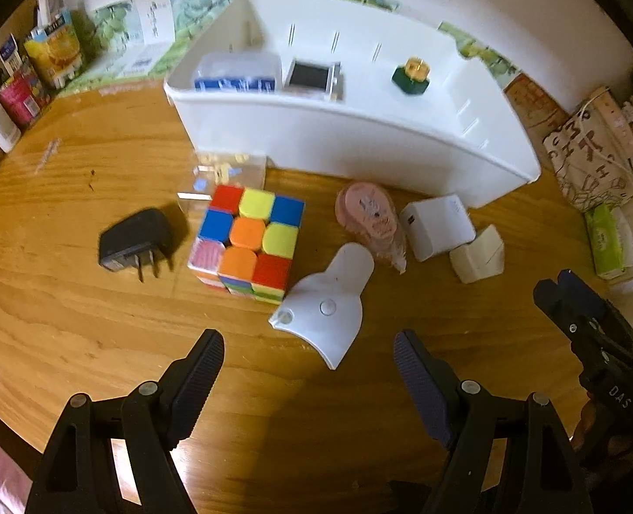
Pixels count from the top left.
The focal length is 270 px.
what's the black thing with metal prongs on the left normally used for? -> plugging into a wall outlet for power
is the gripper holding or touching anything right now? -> no, the gripper's black fingers are open with nothing between them.
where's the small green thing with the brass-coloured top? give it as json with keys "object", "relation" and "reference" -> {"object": "small green thing with brass-coloured top", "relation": "in", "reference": "white plastic bin"}
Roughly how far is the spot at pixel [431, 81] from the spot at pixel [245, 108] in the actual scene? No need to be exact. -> The actual distance between the spot at pixel [431, 81] and the spot at pixel [245, 108] is close to 0.33 metres.
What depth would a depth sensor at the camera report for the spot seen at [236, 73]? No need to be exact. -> The distance between the camera and the spot seen at [236, 73] comes out to 0.13 metres.
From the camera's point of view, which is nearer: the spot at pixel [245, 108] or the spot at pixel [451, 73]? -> Of the spot at pixel [451, 73] and the spot at pixel [245, 108], the one nearer the lens is the spot at pixel [245, 108].
